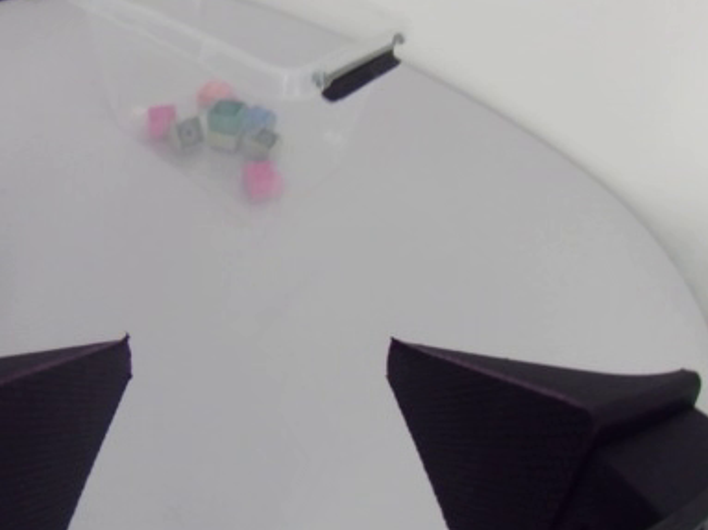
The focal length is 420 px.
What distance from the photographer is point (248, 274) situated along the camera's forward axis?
348 mm

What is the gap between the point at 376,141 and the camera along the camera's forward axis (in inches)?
19.50

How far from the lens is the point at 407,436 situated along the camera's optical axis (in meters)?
0.309

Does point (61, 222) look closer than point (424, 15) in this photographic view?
Yes

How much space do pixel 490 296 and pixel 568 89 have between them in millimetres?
386

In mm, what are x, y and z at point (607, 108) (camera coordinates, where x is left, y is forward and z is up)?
(-410, 539, 229)

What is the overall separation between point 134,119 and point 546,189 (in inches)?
20.83

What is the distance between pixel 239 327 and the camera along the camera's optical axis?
319 mm

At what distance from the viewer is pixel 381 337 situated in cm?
35.0

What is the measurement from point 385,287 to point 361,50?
0.202 meters

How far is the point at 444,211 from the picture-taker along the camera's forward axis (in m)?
0.457

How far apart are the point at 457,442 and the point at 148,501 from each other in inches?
9.83

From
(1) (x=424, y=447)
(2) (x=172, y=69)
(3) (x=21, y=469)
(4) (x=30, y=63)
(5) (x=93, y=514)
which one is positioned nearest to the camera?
(3) (x=21, y=469)

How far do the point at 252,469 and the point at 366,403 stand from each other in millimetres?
101

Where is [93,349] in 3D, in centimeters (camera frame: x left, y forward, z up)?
(5.3, 7.4, -1.9)

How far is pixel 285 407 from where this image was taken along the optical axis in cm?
29.5

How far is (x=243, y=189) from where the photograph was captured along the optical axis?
1.229 feet

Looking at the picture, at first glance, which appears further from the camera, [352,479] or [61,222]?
[61,222]

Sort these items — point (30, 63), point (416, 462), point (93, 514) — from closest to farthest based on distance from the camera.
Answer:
1. point (93, 514)
2. point (416, 462)
3. point (30, 63)

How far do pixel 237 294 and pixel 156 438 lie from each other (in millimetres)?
134

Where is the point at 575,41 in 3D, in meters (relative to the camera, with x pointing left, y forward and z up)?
(-0.346, 0.494, 0.312)

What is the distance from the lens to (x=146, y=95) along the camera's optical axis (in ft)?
1.046

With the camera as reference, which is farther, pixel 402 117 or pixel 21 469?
pixel 402 117
